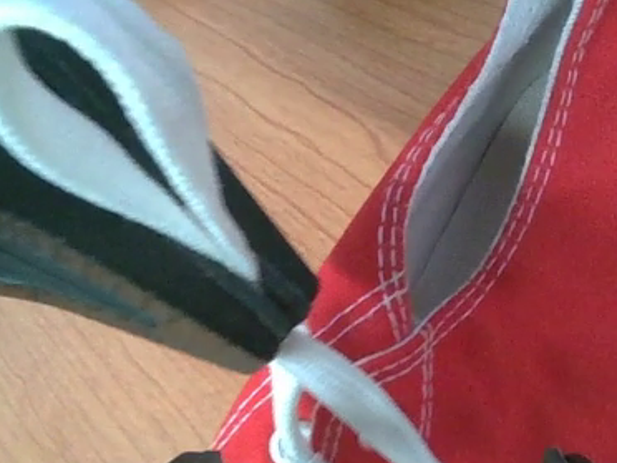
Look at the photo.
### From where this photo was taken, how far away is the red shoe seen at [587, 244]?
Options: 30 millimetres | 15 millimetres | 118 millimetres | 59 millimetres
118 millimetres

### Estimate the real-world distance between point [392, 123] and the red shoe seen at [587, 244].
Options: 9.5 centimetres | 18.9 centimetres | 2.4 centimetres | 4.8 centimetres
9.5 centimetres

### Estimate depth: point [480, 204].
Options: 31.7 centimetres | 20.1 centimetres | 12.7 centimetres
12.7 centimetres

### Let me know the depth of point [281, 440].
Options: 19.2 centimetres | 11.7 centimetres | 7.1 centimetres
11.7 centimetres

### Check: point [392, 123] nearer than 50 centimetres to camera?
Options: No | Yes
Yes

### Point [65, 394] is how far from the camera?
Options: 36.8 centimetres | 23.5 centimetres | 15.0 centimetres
23.5 centimetres

